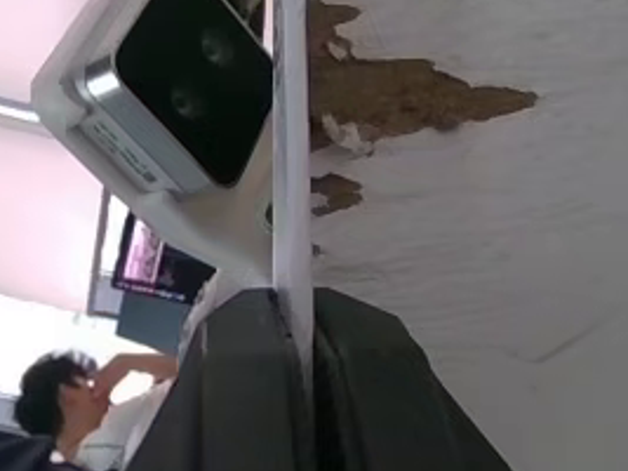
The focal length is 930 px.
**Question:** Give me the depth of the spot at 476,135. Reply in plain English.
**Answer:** I'd estimate 0.121 meters.

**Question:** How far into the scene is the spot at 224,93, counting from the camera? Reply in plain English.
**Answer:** It's about 0.214 meters away.

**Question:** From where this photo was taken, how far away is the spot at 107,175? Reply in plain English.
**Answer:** It's 0.212 meters away.

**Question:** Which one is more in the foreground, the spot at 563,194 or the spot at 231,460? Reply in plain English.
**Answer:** The spot at 231,460 is nearer the lens.

